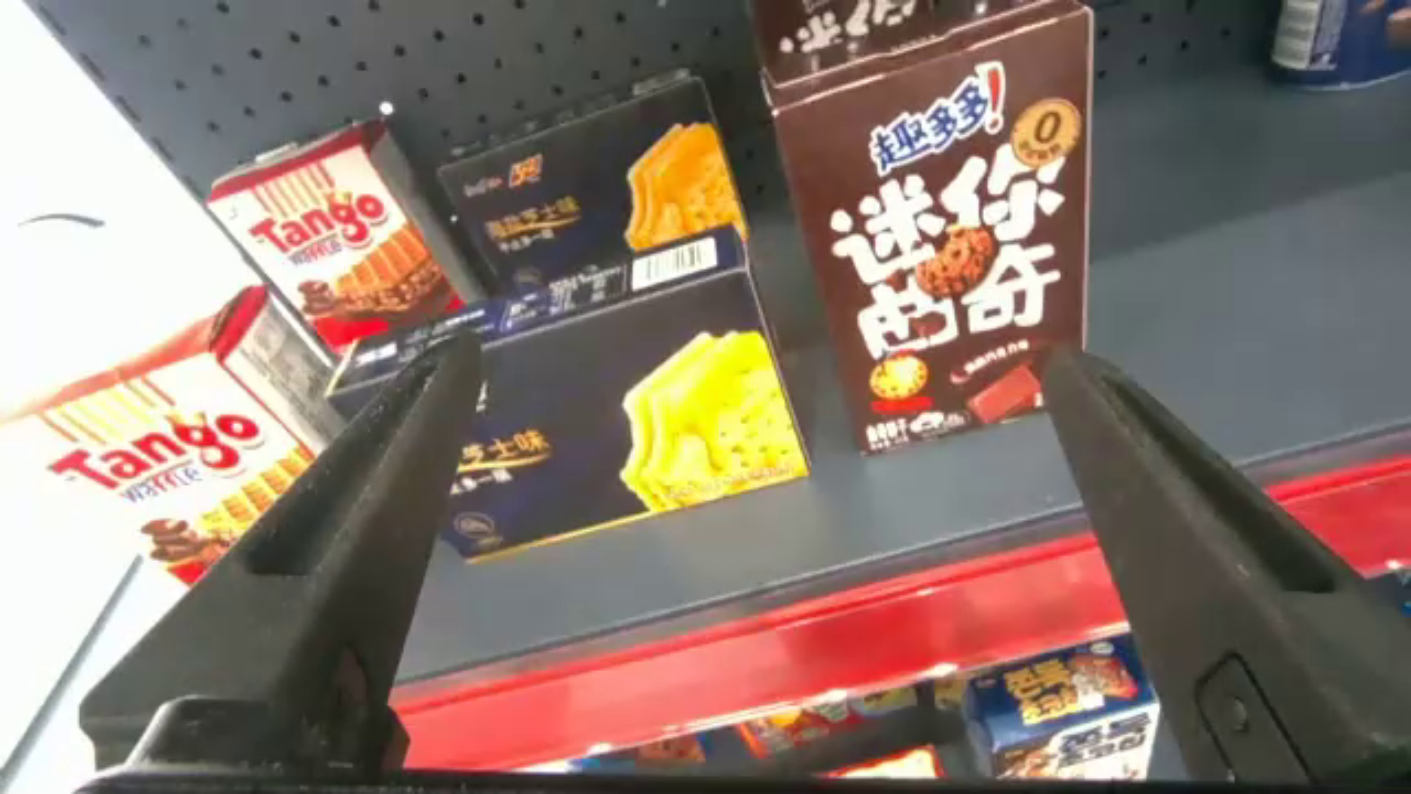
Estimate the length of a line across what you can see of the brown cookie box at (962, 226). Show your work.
Actual size ≈ 9.3 cm
Endpoints: (801, 226), (1085, 226)
Size in pixels = 1085 − 801 = 284 px
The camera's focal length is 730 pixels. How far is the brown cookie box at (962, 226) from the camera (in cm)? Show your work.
Distance from the camera = focal length × actual size ÷ size in pixels = 730 × 9.3 ÷ 284 = 23.9 cm
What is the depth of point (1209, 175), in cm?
36.9
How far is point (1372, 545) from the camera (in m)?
0.237
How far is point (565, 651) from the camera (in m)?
0.276
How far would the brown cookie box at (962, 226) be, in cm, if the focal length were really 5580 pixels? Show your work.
Distance from the camera = focal length × actual size ÷ size in pixels = 5580 × 9.3 ÷ 284 = 182.7 cm
